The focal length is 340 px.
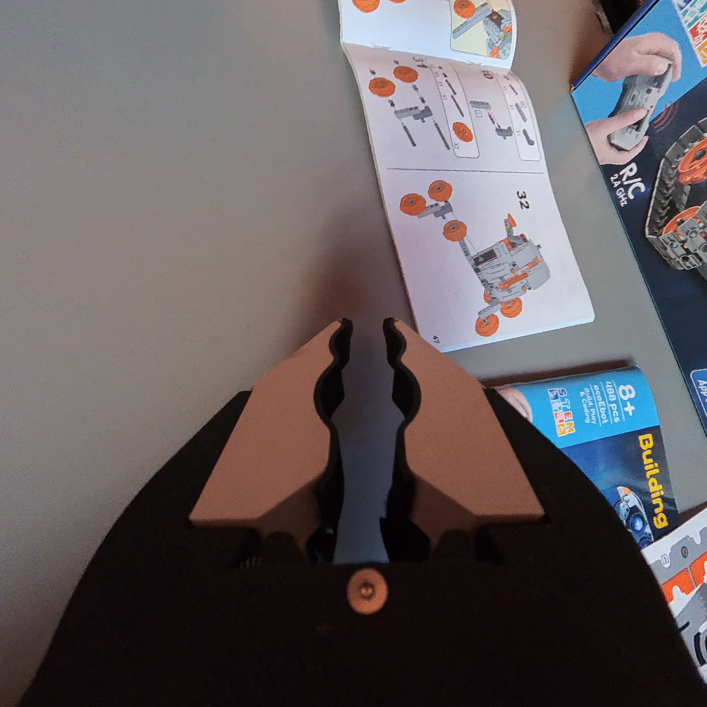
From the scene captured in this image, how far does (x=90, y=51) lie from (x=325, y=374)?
0.181 m

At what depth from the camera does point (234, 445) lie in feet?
0.263

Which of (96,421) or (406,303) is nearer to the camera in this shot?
(96,421)

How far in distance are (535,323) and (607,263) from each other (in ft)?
0.275

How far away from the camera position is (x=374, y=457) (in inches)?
6.00

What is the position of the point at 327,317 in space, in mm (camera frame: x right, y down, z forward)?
(-11, -17, 160)

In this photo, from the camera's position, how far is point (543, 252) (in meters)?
0.206

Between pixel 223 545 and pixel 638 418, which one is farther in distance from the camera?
pixel 638 418

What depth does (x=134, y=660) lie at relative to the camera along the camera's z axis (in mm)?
46

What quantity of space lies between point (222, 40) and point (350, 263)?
0.129 m

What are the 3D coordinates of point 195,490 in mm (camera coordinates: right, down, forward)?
(-31, 27, 71)

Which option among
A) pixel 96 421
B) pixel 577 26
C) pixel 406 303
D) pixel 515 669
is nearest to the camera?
pixel 515 669

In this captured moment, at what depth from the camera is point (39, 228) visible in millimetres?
136

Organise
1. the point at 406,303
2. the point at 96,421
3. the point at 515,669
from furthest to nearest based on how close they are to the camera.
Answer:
the point at 406,303 > the point at 96,421 > the point at 515,669

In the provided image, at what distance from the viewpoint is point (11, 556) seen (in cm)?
11.5

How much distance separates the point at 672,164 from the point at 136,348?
0.308 meters

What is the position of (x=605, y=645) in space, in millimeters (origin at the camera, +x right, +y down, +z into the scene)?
(33, 38, 43)

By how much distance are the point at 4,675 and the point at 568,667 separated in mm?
156

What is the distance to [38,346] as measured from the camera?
0.421 feet

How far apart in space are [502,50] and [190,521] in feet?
1.026

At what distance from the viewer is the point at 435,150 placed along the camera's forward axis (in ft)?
0.640

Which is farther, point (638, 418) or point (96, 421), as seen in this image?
point (638, 418)

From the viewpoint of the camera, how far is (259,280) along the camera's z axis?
15.5 centimetres
